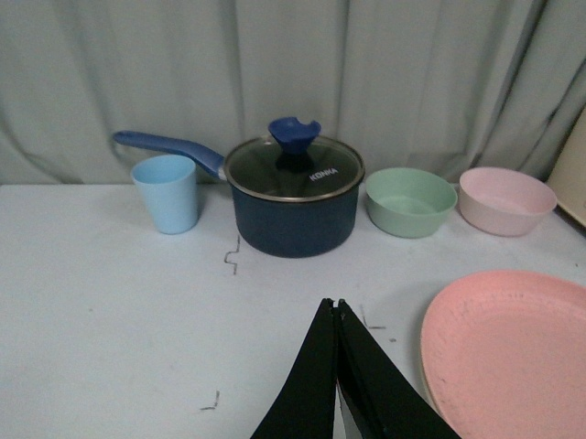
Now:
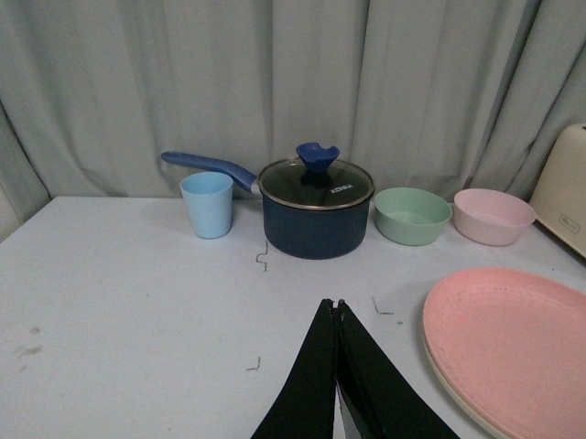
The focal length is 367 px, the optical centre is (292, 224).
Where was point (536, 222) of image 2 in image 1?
[556, 208]
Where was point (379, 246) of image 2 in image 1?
[371, 239]
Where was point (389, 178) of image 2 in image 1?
[383, 156]
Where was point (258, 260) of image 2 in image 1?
[227, 260]
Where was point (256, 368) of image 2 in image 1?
[213, 406]
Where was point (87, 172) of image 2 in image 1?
[30, 156]
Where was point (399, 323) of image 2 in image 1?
[392, 340]
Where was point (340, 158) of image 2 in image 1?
[323, 134]
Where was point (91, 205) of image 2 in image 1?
[38, 194]
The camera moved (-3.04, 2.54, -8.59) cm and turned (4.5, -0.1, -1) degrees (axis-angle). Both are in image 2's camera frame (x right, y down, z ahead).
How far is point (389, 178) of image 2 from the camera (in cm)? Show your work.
Match in image 1: (383, 156)
Lens distortion: small
With the camera's turn undone = (383, 156) rotated by (-4.5, 0.1, 1) degrees = (384, 187)
Shift in y = 187 - 178 = 9 px, too small to triangulate
Estimated depth: about 62.1 cm
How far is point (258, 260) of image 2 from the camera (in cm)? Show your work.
Match in image 1: (227, 260)
Lens distortion: small
With the camera's turn undone = (227, 260) rotated by (-4.5, 0.1, 1) degrees = (226, 288)
Shift in x = 226 - 258 = -32 px
Pixels from centre = 226 - 292 = -66 px
Depth = (focal length * move right - pixels from centre * move ahead) / shift = (367 * (-3.04) - (-66) * (-8.59)) / (-32) = (-1115.68 - 566.94) / (-32) = -1682.62 / (-32) = 52.6 cm
